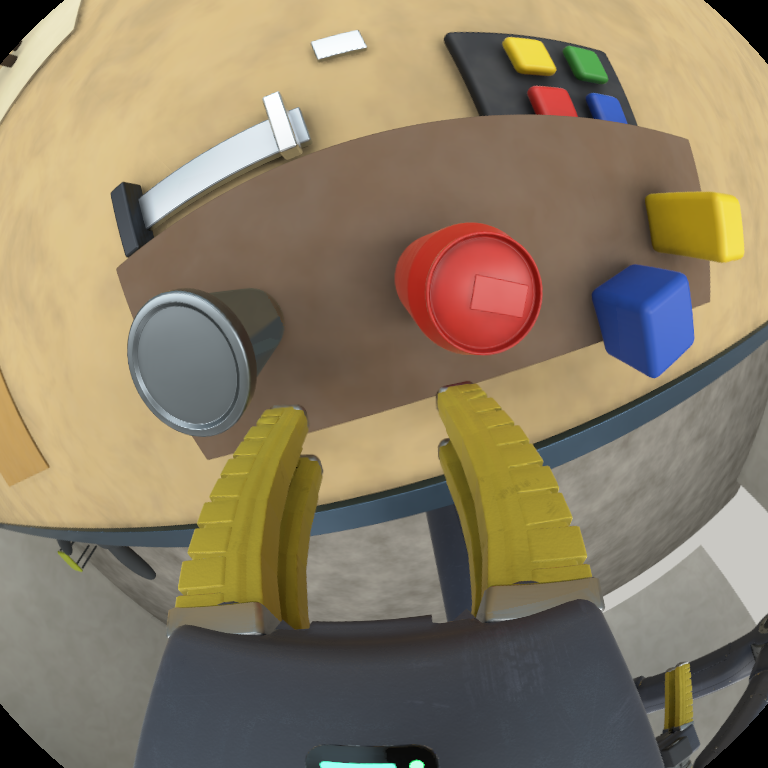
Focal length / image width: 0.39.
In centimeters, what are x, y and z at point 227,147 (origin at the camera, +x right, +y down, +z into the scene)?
(-15.4, -23.3, 20.4)

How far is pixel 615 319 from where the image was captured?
0.179 meters

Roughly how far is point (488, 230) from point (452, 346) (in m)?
0.051

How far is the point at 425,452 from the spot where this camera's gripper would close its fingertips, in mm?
241

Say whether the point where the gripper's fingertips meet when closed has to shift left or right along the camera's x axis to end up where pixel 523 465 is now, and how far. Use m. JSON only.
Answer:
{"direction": "right", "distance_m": 0.046}

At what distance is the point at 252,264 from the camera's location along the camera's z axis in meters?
0.185

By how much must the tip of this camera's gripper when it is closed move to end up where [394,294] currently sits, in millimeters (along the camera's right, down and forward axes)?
(11, -88, 55)

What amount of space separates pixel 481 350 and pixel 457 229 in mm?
51

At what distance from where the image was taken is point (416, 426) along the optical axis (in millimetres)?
355

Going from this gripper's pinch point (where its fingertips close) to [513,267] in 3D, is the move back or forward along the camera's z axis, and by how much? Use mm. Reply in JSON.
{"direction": "back", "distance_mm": 38}

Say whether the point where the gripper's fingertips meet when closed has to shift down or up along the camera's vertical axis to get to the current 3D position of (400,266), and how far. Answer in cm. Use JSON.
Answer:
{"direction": "up", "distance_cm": 9.1}

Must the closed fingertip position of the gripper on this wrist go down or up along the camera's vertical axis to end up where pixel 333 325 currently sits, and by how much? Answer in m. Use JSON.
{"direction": "up", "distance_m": 0.068}

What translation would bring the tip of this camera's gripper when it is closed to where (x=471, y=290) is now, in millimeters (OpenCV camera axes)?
(38, -63, -34)

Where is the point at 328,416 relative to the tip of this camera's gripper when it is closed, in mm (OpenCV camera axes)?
(-40, -1, 91)

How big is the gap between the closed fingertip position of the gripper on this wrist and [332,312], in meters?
0.101

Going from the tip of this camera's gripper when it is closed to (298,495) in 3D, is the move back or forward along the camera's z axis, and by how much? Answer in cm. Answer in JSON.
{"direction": "back", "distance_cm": 2.0}

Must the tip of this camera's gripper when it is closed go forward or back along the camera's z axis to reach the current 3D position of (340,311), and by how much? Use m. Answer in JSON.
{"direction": "forward", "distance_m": 0.058}

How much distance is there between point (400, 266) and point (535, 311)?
0.078m

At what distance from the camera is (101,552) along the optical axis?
199.9 centimetres

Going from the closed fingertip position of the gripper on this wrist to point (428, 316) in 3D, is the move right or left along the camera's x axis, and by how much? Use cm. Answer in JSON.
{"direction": "right", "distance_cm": 2.2}
